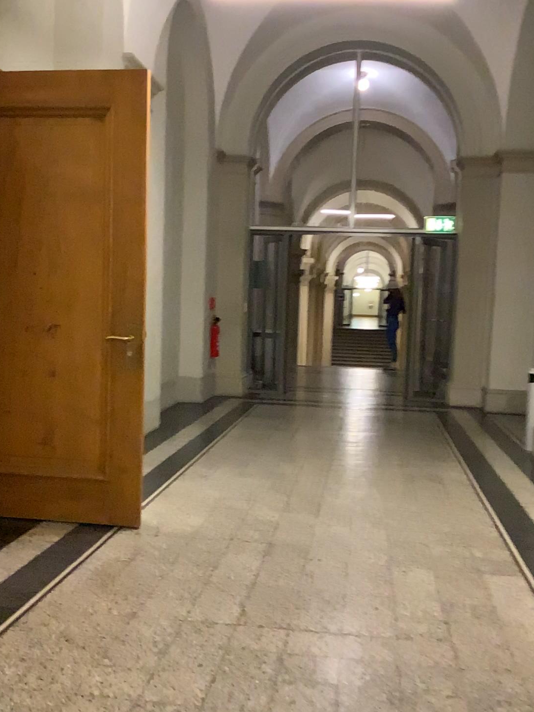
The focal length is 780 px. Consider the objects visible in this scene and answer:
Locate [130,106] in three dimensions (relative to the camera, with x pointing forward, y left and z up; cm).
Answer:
(400, 69, 127)

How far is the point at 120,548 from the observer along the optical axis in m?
3.72

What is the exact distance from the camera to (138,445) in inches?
164

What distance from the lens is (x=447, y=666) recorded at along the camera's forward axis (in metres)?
2.62

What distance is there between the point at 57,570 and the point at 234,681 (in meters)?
1.22

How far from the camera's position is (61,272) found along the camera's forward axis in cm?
415

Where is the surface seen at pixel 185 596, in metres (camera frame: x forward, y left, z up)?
(3.15, 0.33, -0.97)

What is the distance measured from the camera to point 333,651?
8.84 ft

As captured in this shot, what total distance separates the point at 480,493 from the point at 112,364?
2.46m

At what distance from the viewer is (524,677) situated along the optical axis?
8.38ft

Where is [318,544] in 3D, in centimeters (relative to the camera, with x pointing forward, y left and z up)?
(386, -26, -93)

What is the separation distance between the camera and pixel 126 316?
4080 mm

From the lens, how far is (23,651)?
8.63 feet

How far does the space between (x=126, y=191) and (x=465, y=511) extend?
102 inches

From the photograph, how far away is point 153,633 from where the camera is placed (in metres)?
2.80
